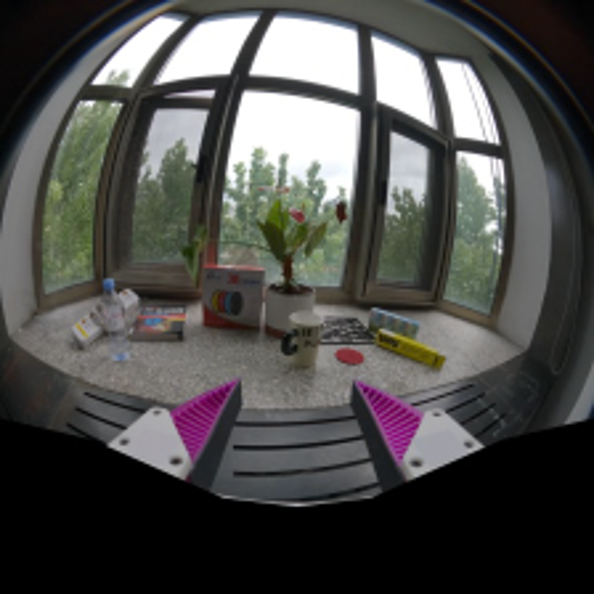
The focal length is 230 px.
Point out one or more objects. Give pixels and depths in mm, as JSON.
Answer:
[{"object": "table", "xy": [266, 364], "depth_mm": 598}, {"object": "plant", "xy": [287, 253], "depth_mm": 752}]

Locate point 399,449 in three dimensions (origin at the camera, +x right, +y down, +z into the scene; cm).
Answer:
(4.2, 6.3, 7.3)

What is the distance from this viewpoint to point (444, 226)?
1104 mm

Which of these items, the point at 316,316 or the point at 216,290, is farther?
the point at 216,290

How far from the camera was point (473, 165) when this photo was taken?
0.934 meters

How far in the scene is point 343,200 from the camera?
1.077 metres

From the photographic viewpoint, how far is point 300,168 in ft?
3.252

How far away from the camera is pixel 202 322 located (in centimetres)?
76.2

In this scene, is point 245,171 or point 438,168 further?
point 438,168

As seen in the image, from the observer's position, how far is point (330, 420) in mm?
427

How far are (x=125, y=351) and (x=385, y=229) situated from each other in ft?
4.121

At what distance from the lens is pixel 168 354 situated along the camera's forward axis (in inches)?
22.13

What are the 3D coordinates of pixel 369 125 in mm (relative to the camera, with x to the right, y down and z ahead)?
(381, -895, 927)

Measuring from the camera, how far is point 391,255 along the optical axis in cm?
120.3

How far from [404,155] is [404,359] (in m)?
1.097

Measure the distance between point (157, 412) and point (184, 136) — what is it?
48.19 inches

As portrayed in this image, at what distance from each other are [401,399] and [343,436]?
0.659 feet

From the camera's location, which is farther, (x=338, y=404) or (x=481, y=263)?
(x=481, y=263)
